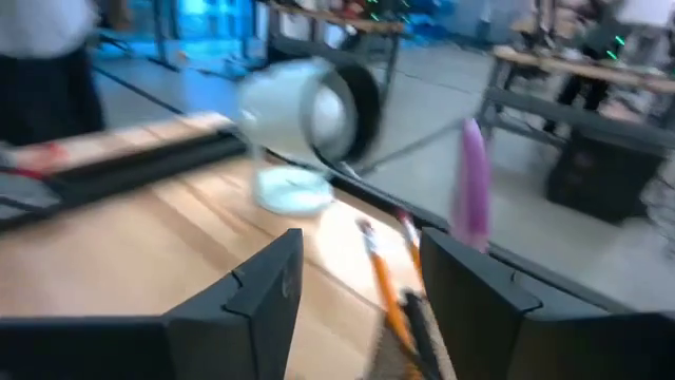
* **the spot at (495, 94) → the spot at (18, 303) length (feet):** 9.3
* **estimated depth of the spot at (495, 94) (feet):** 8.4
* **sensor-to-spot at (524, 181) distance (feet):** 8.1
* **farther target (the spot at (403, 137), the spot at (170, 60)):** spot at (170, 60)
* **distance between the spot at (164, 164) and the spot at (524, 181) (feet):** 8.4
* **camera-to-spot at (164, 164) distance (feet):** 1.5
